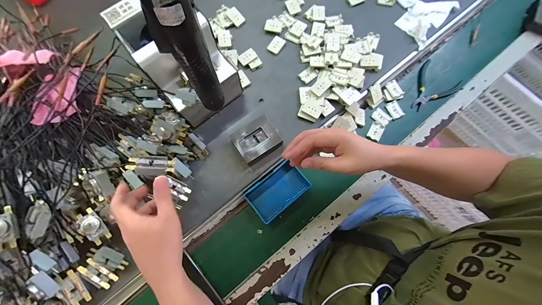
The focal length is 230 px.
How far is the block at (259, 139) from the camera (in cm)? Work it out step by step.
Opposite edges: (237, 151), (274, 128)
True size across the view ≈ 8.3 cm
Size in pixels = √((274 - 237)² + (151 - 128)²) = 44 px
Distance from the camera = focal length · true size / size in pixels = 230 · 8.3 / 44 = 43.4 cm
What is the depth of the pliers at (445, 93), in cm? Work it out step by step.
Opposite edges: (411, 108), (463, 81)
True size across the view ≈ 13.4 cm
Size in pixels = √((463 - 411)² + (108 - 81)²) = 59 px
Distance from the camera = focal length · true size / size in pixels = 230 · 13.4 / 59 = 52.2 cm
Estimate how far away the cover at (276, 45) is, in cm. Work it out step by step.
Opposite edges: (281, 37), (271, 52)
True size across the view ≈ 3.9 cm
Size in pixels = √((281 - 271)² + (52 - 37)²) = 18 px
Distance from the camera = focal length · true size / size in pixels = 230 · 3.9 / 18 = 49.8 cm
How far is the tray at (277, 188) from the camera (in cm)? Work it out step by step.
Opposite edges: (254, 210), (300, 171)
True size across the view ≈ 11.8 cm
Size in pixels = √((300 - 254)² + (210 - 171)²) = 60 px
Distance from the camera = focal length · true size / size in pixels = 230 · 11.8 / 60 = 45.2 cm
